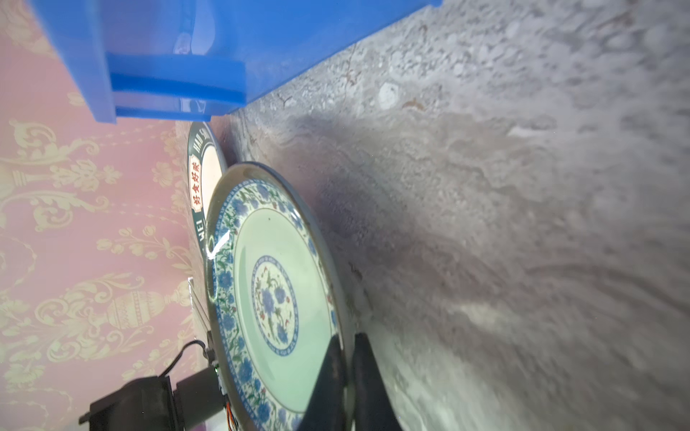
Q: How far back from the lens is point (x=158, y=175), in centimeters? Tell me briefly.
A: In camera coordinates, point (x=158, y=175) has a depth of 53.9 centimeters.
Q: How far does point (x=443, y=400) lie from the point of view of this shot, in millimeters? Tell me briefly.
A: Relative to the camera, point (x=443, y=400) sits at a depth of 100 millimeters.
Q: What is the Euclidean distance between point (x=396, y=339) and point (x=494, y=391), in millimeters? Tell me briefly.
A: A string stretched from point (x=396, y=339) to point (x=494, y=391) would measure 41 millimeters.
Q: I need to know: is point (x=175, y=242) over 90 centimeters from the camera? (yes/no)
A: No.
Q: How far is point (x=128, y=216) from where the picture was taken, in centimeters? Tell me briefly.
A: From where the picture was taken, point (x=128, y=216) is about 51.6 centimeters away.
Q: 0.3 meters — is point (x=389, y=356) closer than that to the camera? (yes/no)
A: Yes.
